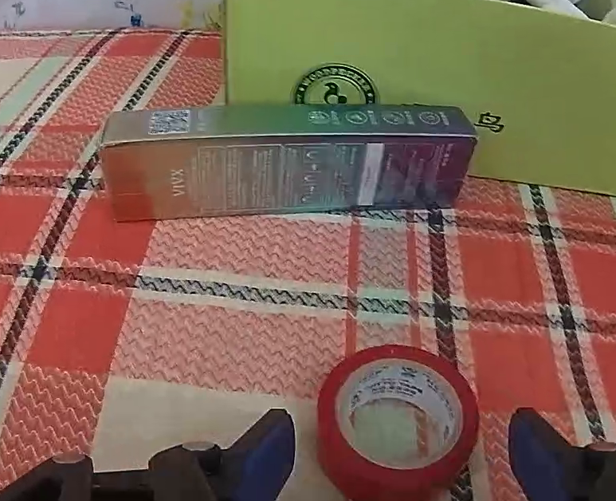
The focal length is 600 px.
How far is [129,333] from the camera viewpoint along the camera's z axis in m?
0.198

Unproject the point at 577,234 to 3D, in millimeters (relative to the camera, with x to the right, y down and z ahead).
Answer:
(120, -8, 246)

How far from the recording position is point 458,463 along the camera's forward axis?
15.7 centimetres

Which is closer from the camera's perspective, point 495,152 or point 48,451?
point 48,451

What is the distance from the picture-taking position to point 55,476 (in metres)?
0.088

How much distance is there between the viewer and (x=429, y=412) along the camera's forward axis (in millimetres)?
181

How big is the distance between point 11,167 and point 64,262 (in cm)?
7.4

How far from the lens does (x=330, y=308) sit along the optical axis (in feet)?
0.690

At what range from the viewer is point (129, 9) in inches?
14.91

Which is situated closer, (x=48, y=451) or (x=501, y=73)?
(x=48, y=451)

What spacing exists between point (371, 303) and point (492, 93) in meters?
0.103

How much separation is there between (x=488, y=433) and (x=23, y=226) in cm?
19.8

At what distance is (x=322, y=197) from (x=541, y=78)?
10.4 cm

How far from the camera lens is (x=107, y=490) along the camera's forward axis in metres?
0.090

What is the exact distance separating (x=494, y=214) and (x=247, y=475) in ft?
0.597

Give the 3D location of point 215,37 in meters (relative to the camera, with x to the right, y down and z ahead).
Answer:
(-0.063, -0.137, 0.363)

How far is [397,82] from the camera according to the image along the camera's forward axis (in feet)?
0.773

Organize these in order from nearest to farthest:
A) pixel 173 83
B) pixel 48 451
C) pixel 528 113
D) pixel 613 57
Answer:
pixel 48 451 < pixel 613 57 < pixel 528 113 < pixel 173 83

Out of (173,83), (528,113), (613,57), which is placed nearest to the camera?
(613,57)

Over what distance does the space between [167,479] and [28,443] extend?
0.104m

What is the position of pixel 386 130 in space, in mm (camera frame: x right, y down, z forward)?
(30, -46, 223)

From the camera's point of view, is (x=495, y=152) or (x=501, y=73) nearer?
(x=501, y=73)

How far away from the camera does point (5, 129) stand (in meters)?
0.277
